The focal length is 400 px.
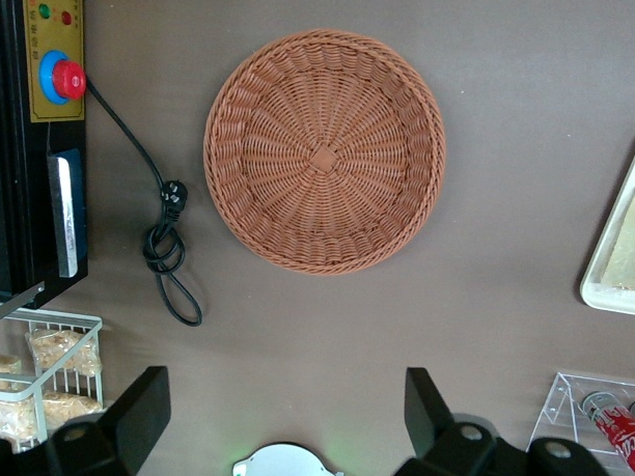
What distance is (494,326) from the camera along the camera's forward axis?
60.6cm

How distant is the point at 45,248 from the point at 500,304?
0.623 m

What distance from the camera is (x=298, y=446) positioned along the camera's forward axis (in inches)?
27.04

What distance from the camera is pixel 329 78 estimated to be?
1.641 ft

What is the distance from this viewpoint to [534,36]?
48.4 cm

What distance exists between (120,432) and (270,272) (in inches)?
19.17

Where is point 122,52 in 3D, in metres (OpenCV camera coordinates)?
(-0.248, -0.237, 0.516)

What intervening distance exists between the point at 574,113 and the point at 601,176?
0.310 ft

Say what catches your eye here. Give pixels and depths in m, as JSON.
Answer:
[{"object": "tray", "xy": [598, 286], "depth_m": 0.570}, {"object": "empty basket", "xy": [325, 150], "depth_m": 0.526}]

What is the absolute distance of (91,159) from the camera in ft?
1.841

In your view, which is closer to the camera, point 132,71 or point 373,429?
point 132,71

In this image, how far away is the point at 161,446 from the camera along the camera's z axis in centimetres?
71.8

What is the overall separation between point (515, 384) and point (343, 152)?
46.0 cm

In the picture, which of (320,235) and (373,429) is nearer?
(320,235)

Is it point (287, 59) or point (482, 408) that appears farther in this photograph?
point (482, 408)

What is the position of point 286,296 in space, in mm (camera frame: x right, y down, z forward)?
(-46, 88, 610)

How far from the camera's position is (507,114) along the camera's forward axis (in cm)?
51.3

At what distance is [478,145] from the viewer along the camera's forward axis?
1.728 ft
